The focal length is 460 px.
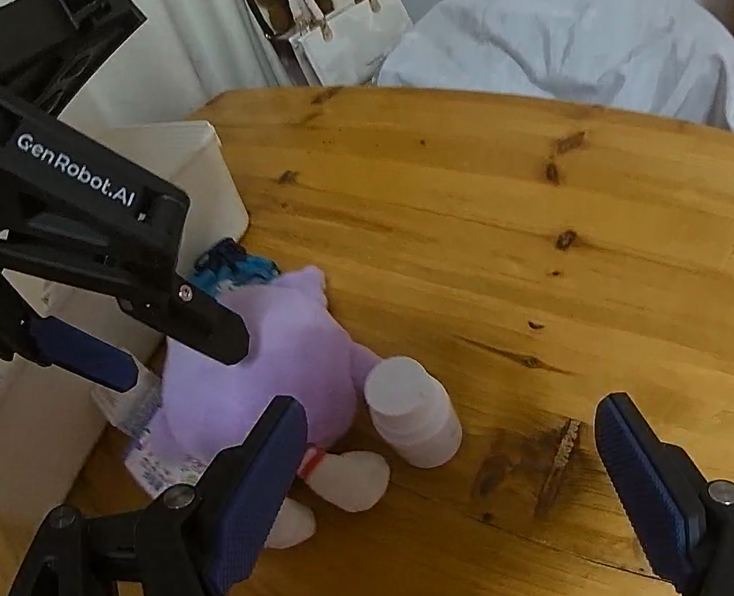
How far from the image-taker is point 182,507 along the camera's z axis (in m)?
0.075

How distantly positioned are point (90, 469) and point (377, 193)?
276 mm

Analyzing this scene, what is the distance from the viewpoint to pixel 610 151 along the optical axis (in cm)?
27.3

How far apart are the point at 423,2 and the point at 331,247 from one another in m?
0.886

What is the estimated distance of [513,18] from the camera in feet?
1.743

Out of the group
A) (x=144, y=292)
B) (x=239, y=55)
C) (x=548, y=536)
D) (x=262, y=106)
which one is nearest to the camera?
(x=144, y=292)

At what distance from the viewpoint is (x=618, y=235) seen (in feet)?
0.750

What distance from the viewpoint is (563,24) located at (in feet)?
1.587

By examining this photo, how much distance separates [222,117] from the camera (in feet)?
1.665

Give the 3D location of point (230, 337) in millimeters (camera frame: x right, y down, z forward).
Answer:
(-52, 15, 166)

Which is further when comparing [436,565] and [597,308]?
[597,308]

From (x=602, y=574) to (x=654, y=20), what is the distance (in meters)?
0.588

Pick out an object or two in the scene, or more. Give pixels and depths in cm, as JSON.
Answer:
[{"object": "wooden table", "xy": [521, 231], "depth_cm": 25.3}, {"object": "white bottle", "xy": [409, 412], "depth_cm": 15.0}]

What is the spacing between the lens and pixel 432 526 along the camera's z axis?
6.78 inches

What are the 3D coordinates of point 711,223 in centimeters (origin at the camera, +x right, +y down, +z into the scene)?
(20.0, -4.3, 21.0)

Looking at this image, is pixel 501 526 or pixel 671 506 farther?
pixel 501 526

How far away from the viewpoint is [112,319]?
249 millimetres

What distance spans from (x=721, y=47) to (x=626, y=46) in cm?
12.1
